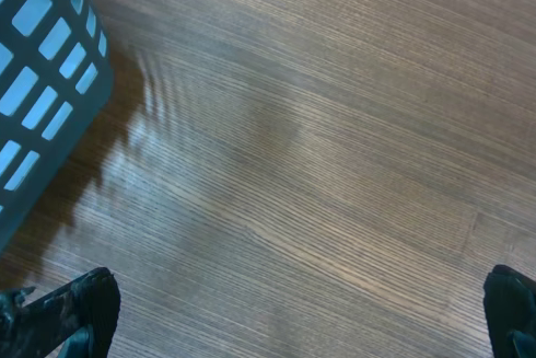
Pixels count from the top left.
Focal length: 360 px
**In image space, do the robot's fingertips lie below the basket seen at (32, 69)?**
yes

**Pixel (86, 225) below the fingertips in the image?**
no

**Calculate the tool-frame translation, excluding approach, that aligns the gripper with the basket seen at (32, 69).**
0.143 m left; 0.034 m up

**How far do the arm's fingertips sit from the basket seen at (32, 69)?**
0.188 m

